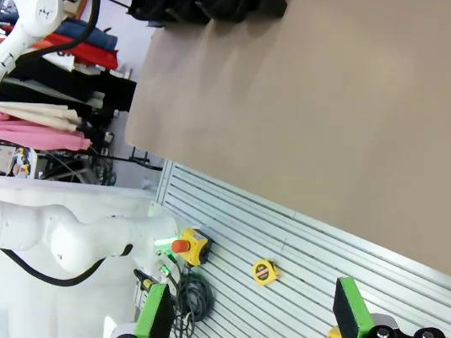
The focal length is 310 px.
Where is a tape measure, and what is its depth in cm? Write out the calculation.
Pixel: (266, 273)
Opposite edges: (259, 260), (270, 281)
Apparent size = sqrt((270 - 259)**2 + (281 - 260)**2) = 24 px
Physical size ~ 5.7 cm
Distance = focal length * physical size / apparent size = 310 * 5.7 / 24 = 73.6 cm
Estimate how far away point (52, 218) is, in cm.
64.0
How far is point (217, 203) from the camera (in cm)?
84.9
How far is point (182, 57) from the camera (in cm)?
76.4
